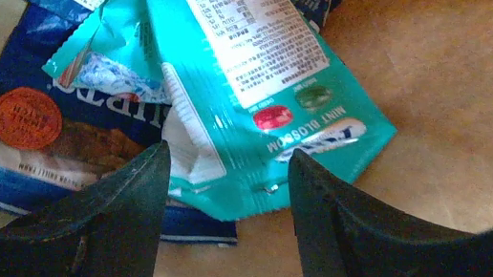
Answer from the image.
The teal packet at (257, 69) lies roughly 42 mm from the fingertips.
